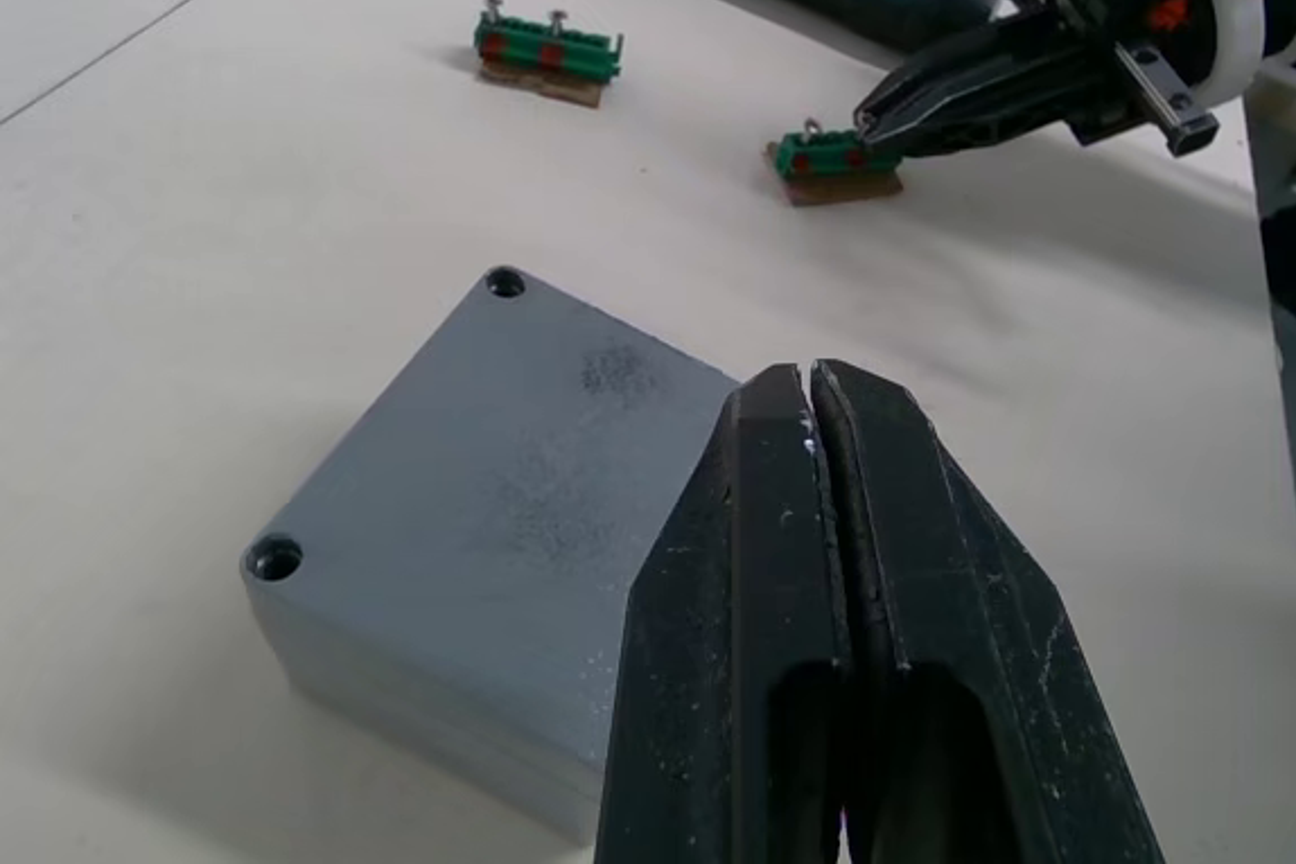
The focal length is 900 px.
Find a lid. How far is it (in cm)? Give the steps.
Position in the image: (509, 483)
Edge pixels: (396, 738), (613, 319)
Size in the image = sqrt((613 - 396)^2 + (738 - 319)^2) = 472 px
Real size: about 8.9 cm
Distance from the camera = focal length * real size / size in the image = 900 * 8.9 / 472 = 17.0 cm
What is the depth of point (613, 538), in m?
0.16
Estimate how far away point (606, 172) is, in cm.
29.2
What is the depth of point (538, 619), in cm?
14.3
